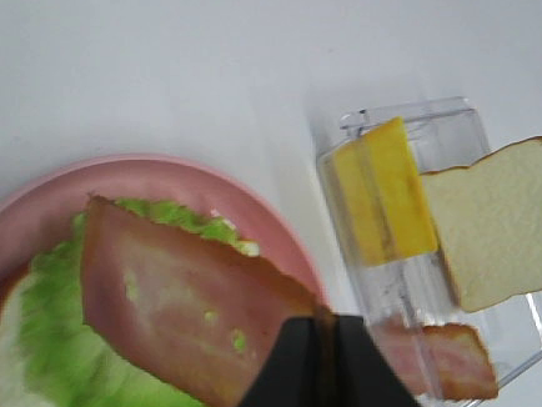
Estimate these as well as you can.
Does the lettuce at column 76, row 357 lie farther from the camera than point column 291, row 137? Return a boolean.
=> False
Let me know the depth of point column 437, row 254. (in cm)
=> Approximately 46.1 centimeters.
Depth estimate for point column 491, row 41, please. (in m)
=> Approximately 0.588 meters.
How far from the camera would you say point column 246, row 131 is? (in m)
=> Approximately 0.391 meters.
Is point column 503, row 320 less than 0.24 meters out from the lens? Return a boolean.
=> False
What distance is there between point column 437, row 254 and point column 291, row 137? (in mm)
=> Approximately 148 millimeters.
